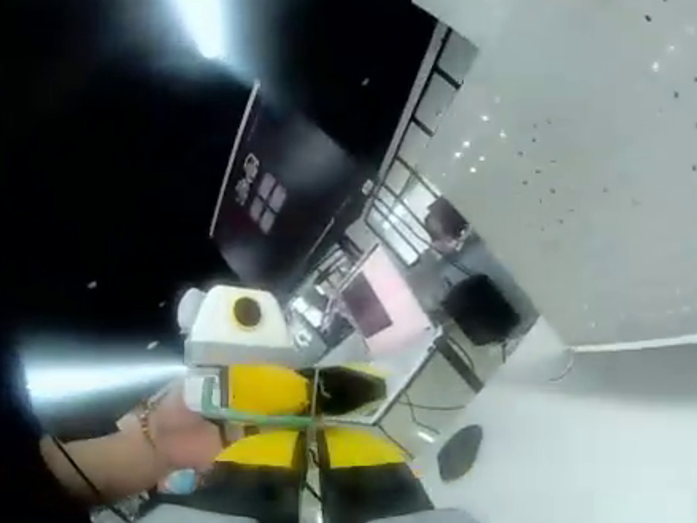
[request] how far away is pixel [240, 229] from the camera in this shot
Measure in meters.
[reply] ~0.90 meters
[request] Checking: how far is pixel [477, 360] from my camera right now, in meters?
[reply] ~2.63 meters
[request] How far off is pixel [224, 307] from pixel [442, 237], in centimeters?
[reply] ~305 centimeters
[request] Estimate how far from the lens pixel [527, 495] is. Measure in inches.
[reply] ~10 inches
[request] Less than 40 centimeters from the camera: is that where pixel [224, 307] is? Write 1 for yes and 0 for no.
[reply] 1
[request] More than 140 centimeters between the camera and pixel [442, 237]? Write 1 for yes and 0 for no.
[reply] 1
